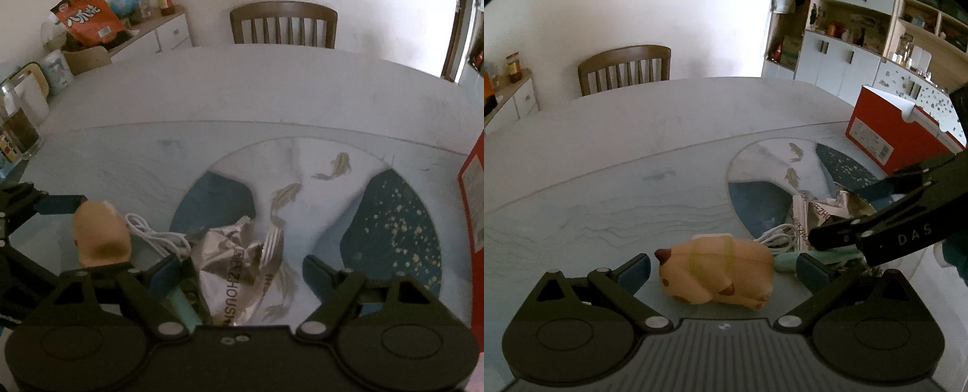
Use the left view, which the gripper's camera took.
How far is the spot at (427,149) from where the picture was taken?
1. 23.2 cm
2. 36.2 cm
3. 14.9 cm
1

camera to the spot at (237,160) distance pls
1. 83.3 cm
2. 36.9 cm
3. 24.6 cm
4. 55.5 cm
3

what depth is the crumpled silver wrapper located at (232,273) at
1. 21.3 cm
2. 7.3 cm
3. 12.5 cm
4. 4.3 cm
3

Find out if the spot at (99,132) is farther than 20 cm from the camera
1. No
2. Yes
2

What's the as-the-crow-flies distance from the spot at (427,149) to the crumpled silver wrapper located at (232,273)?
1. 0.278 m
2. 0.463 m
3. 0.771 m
1

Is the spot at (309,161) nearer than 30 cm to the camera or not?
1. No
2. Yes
2

